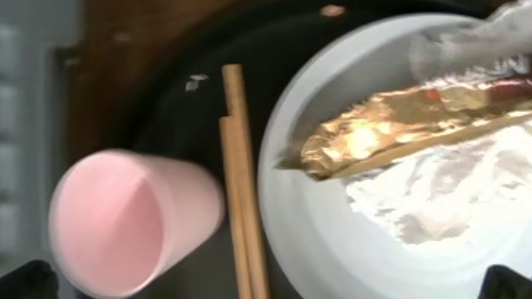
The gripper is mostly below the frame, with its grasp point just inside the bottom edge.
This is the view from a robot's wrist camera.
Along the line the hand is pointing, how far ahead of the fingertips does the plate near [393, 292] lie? 0.135 m.
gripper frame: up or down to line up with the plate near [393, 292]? Down.
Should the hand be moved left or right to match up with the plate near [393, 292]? Right.
